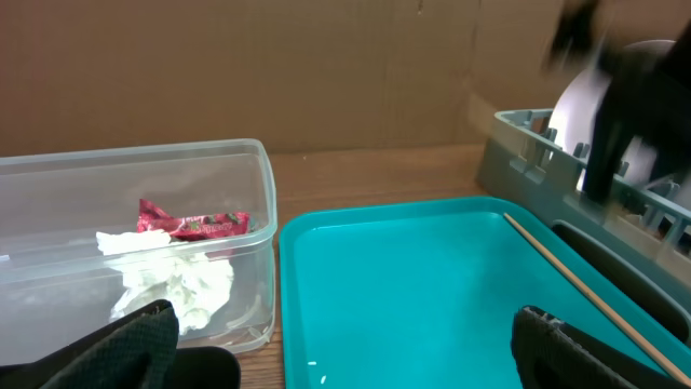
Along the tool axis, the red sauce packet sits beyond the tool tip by 8.7 inches.
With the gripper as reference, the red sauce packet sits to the left.
